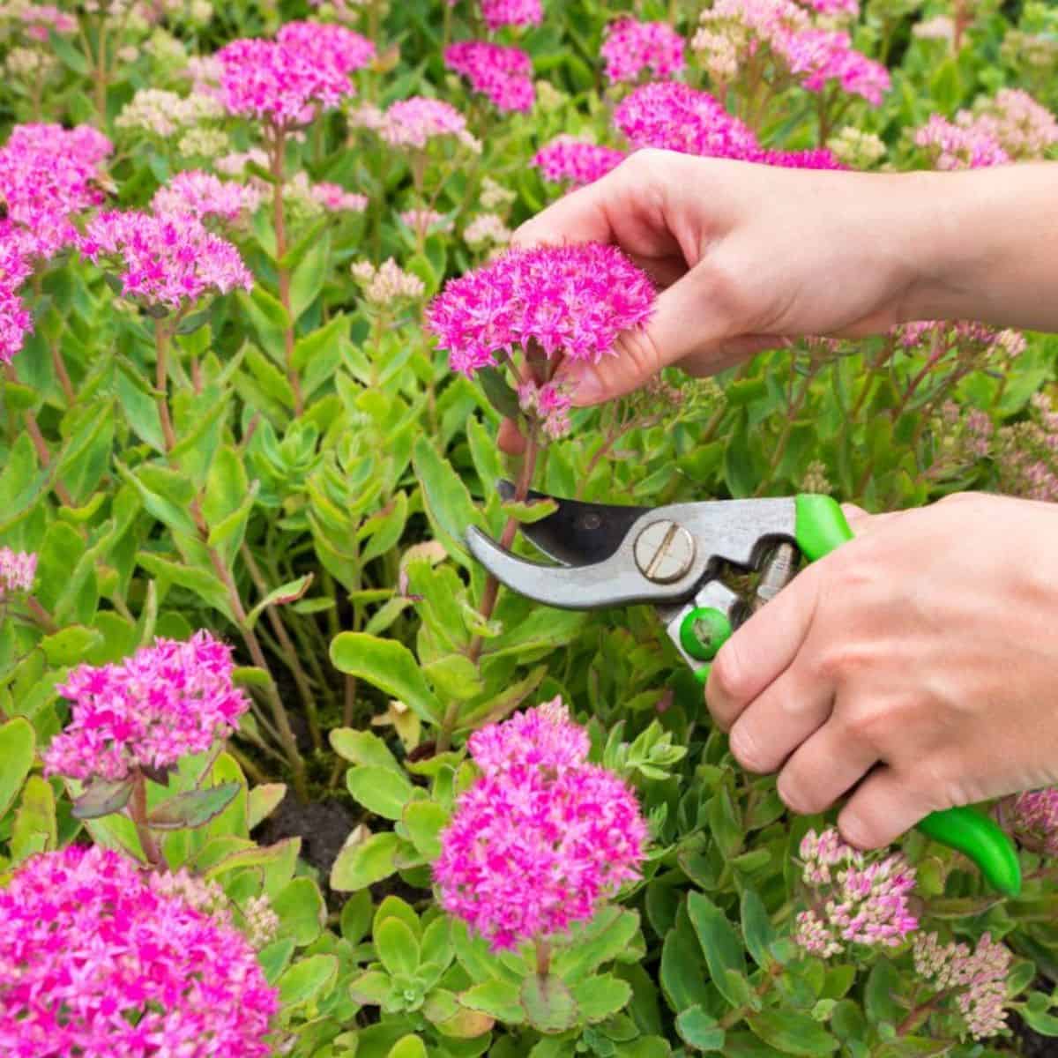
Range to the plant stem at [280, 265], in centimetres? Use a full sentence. The range from the camera to the plant stem at [280, 265] is 82.0 centimetres.
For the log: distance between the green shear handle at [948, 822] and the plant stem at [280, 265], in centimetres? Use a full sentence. The green shear handle at [948, 822] and the plant stem at [280, 265] sit about 40.3 centimetres from each other.
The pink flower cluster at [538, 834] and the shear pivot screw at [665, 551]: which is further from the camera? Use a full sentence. Checking the pink flower cluster at [538, 834] against the shear pivot screw at [665, 551], the farther from the camera turns out to be the shear pivot screw.
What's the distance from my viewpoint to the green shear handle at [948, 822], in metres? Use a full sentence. From the lens, the green shear handle at [948, 822] is about 0.572 metres away.
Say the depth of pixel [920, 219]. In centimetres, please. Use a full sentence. The camera sees pixel [920, 219] at a depth of 66.9 centimetres.
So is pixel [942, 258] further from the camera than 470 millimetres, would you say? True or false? True.
